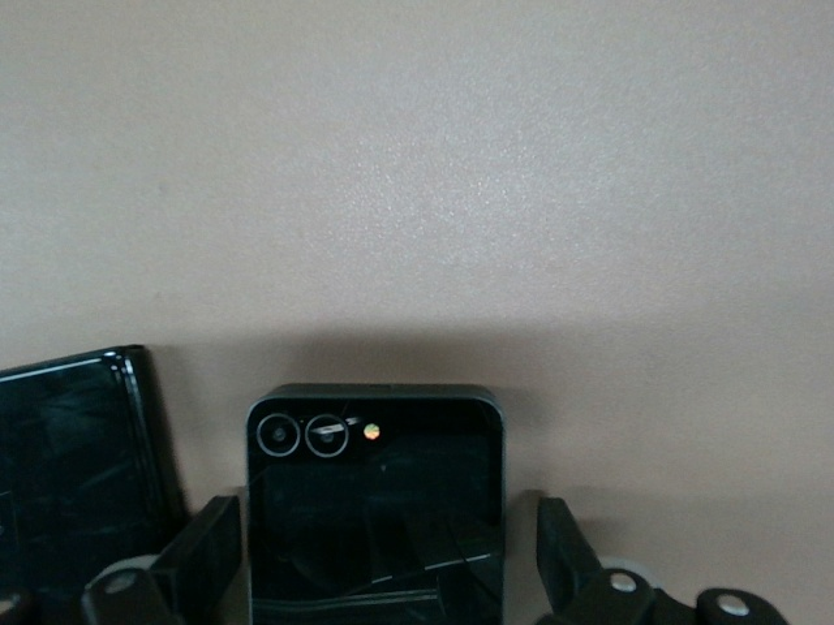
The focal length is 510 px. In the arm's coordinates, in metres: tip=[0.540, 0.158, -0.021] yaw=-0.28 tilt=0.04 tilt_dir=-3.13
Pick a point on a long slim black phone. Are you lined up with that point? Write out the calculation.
Long slim black phone: at (378, 481)
Going straight down, the gripper lands at: (389, 508)
Gap right in the picture ~ 0.000 m
Gap up in the picture ~ 0.022 m
Picture right, in the arm's axes = (cos(yaw), sin(yaw)) = (cos(-0.28), sin(-0.28)) = (0.961, -0.276)
Picture up, in the arm's axes = (-sin(yaw), cos(yaw)) = (0.276, 0.961)
Move = gap right * picture right + gap up * picture up = 0.000 * (0.961, -0.276) + 0.022 * (0.276, 0.961) = (0.006, 0.021) m
Target = tip + move = (0.540, 0.158) + (0.006, 0.021) = (0.546, 0.179) m
Length of the move = sqrt(0.006**2 + 0.021**2) = 0.022 m
Lined up (within 0.02 m)? 0.022 >= 0.02, so no
